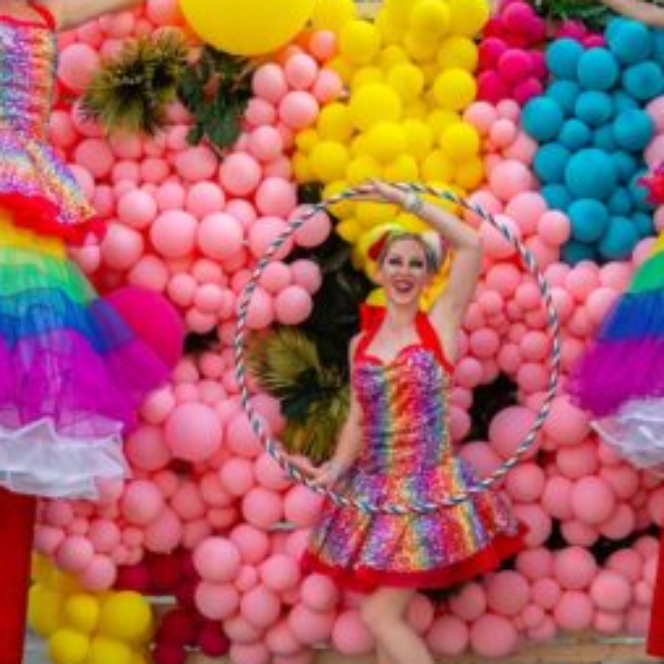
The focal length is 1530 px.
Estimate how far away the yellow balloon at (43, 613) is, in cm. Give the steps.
Opposite edges: (45, 584), (39, 637)
Real span ≈ 17.9 cm
Span in the image = sqrt((45 - 39)^2 + (637 - 584)^2) = 53 px
Depth = focal length * real span / span in the image = 1530 * 17.9 / 53 = 516.7 cm
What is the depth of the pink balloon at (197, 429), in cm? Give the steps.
Opposite edges: (194, 401), (194, 464)
Real span ≈ 20.3 cm
Span in the image = 464 - 401 = 63 px
Depth = focal length * real span / span in the image = 1530 * 20.3 / 63 = 493.0 cm
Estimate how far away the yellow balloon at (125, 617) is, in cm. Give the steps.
Opposite edges: (98, 618), (153, 618)
Real span ≈ 17.9 cm
Span in the image = 153 - 98 = 55 px
Depth = focal length * real span / span in the image = 1530 * 17.9 / 55 = 497.9 cm
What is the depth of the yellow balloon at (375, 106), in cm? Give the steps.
Opposite edges: (348, 106), (402, 106)
Real span ≈ 17.5 cm
Span in the image = 402 - 348 = 54 px
Depth = focal length * real span / span in the image = 1530 * 17.5 / 54 = 495.8 cm
